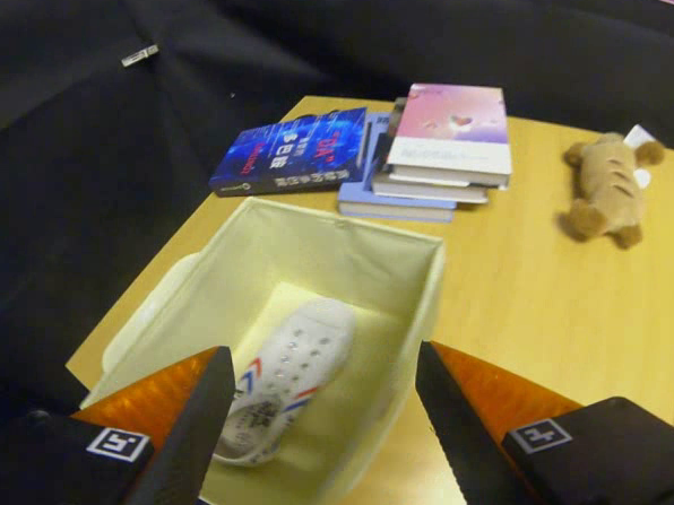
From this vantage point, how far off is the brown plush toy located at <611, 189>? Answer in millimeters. Approx. 397 millimeters
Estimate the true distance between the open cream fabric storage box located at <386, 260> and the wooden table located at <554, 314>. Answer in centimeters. Approx. 23.7 centimeters
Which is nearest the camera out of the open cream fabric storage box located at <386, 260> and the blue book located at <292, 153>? The open cream fabric storage box
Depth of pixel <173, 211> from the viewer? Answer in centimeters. Approx. 99.9 centimeters
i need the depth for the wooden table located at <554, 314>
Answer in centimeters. Approx. 38.1 centimeters
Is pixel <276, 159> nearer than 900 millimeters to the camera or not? Yes
